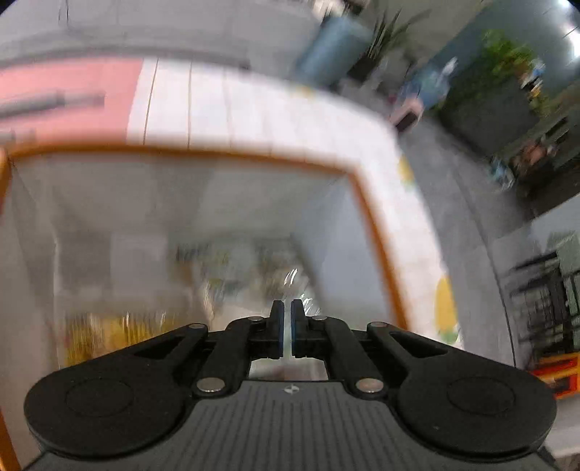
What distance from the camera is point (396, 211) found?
0.365 m

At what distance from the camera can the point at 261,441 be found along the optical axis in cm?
4.3

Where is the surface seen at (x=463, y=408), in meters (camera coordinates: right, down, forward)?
(0.040, 0.038, 0.044)

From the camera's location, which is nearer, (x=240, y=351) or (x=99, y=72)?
(x=240, y=351)

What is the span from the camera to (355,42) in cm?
96.8

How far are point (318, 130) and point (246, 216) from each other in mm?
222

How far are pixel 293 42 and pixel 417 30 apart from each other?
0.973 metres

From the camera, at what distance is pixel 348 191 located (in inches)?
7.03

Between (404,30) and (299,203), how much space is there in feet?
5.427

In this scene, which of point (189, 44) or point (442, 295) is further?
point (189, 44)

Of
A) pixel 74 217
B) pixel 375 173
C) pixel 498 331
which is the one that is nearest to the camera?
pixel 74 217

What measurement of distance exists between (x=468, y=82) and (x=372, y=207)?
243.8cm

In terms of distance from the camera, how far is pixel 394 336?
3.38 inches

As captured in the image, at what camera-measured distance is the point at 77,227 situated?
146mm

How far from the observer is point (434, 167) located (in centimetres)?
150.5

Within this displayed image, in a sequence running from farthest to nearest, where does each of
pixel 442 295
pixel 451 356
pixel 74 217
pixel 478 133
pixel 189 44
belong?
1. pixel 478 133
2. pixel 189 44
3. pixel 442 295
4. pixel 74 217
5. pixel 451 356

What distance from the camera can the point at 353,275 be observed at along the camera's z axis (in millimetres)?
181

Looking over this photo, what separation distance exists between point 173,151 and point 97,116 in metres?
0.189

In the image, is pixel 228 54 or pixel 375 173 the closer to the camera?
pixel 375 173

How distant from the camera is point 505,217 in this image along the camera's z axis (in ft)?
7.157

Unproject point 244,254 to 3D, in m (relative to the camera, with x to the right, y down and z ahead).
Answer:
(-0.033, 0.009, 0.190)

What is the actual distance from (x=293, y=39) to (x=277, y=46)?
0.090 m

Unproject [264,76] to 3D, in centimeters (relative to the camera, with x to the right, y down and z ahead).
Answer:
(-12.0, -74.5, 105.2)
